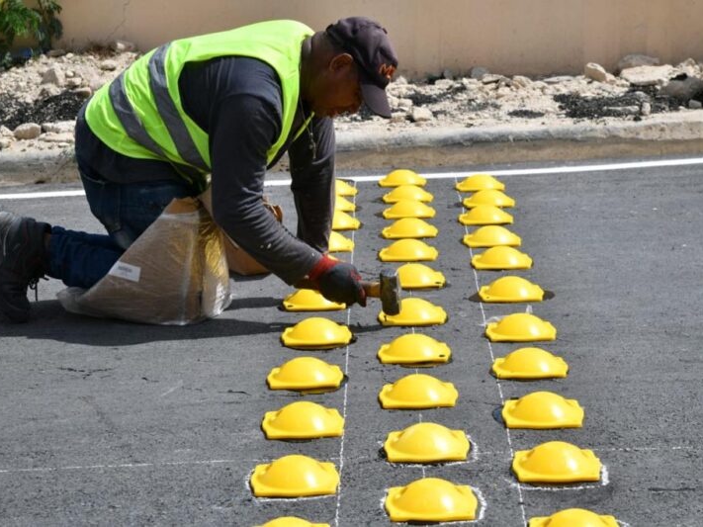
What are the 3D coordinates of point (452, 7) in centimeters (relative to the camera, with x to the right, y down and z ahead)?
(71, -180, 1518)

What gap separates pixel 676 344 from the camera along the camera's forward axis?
8304 millimetres

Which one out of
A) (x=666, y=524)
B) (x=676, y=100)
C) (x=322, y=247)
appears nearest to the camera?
(x=666, y=524)

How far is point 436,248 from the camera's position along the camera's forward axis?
412 inches

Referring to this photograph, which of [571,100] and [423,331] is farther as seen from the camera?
[571,100]

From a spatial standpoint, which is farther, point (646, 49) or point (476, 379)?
point (646, 49)

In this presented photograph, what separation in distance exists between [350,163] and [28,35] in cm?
328

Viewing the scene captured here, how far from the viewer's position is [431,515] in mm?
6233

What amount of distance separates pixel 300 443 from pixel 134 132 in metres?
1.92

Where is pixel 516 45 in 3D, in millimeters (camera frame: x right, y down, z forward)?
(1173, -1545, 15330)

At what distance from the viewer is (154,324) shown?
897 centimetres

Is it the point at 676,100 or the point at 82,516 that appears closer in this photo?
the point at 82,516

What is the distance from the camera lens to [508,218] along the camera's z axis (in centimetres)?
1098

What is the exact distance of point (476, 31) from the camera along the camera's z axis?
603 inches

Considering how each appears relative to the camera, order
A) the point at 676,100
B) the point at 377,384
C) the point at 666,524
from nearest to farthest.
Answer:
the point at 666,524 → the point at 377,384 → the point at 676,100

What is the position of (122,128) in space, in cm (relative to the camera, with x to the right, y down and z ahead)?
(-91, -54, 858)

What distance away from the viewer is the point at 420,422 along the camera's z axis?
7260mm

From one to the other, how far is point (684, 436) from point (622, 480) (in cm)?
52

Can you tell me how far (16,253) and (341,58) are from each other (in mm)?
1824

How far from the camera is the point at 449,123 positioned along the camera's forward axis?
1349 cm

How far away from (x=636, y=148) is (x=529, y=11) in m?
2.58

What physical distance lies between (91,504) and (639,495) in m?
1.64

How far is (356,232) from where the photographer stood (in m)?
10.9
